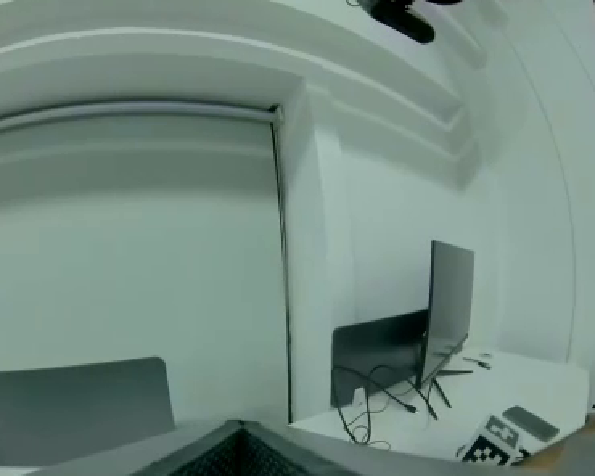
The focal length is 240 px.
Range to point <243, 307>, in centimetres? 76.5 cm.
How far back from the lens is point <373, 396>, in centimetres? 66.4 cm.
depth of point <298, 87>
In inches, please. 33.0 in.
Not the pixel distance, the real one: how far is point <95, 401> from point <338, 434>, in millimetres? 569 mm.
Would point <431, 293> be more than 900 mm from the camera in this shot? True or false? False.
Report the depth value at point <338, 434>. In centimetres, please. 47.7 cm.
